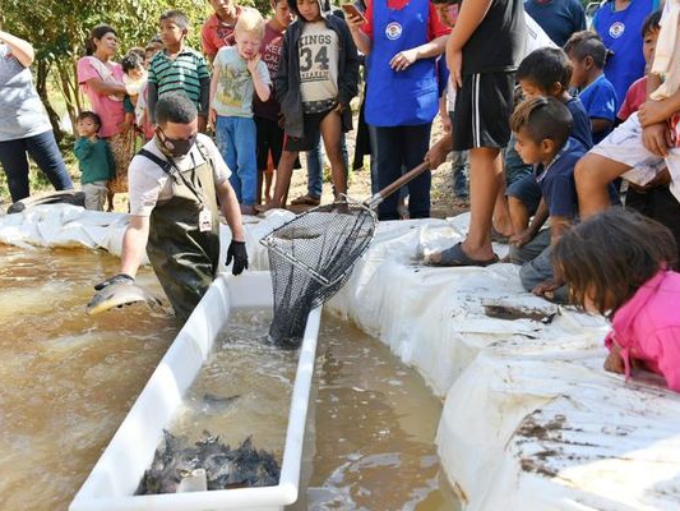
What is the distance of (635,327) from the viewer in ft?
7.69

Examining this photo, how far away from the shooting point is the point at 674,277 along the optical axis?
7.68 ft

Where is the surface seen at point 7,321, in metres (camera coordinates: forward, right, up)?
(4.80, -2.10, -0.42)

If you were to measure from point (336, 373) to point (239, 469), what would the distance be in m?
1.32

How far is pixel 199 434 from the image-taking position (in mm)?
3045

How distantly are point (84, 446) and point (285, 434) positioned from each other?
2.97 feet

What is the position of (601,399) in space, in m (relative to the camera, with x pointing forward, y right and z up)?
(2.39, 0.82, -0.45)

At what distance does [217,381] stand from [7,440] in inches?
36.9

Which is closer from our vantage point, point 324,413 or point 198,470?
point 198,470

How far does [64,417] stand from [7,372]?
2.31ft

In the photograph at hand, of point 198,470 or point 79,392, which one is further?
point 79,392

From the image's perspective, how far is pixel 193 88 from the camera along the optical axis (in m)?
6.19

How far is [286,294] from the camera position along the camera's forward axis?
12.9ft

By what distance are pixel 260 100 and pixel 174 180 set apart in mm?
2294

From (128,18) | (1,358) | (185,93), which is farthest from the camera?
(128,18)

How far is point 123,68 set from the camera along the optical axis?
7352 mm

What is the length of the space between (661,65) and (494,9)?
98cm

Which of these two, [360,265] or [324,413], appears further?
[360,265]

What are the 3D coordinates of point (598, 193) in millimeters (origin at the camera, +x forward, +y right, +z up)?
(3274, 1111, 265)

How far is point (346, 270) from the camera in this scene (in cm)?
415

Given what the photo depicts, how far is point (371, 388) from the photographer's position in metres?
3.67

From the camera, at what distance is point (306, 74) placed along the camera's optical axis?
5631mm

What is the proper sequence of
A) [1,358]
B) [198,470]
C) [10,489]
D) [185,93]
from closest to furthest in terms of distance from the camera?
[198,470], [10,489], [1,358], [185,93]
